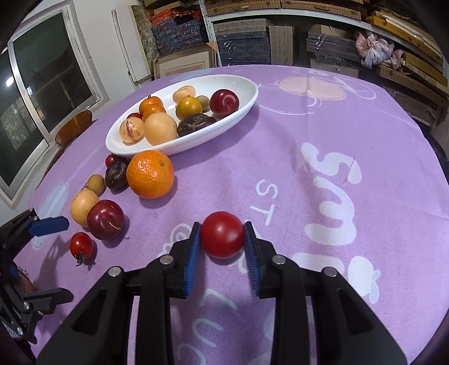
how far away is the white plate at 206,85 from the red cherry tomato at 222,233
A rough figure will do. 32 centimetres
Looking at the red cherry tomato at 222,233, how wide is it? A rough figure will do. 3 centimetres
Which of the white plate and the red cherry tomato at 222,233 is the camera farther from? The white plate
